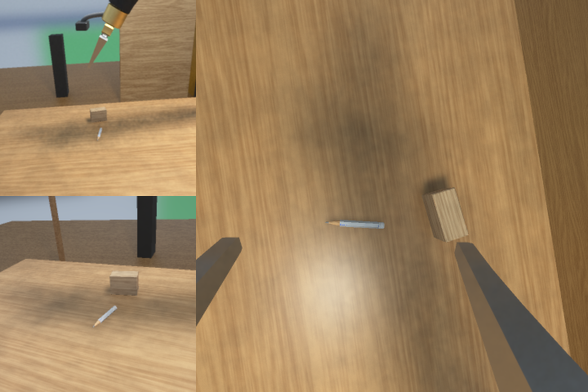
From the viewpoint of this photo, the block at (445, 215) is 14.0 in away.
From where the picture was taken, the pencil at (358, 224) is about 15.0 in away.
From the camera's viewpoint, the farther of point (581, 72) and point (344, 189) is point (581, 72).
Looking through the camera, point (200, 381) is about 13.8 in away.
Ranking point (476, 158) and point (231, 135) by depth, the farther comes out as point (476, 158).
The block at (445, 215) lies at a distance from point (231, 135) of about 12.8 in.
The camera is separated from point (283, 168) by 14.8 in.
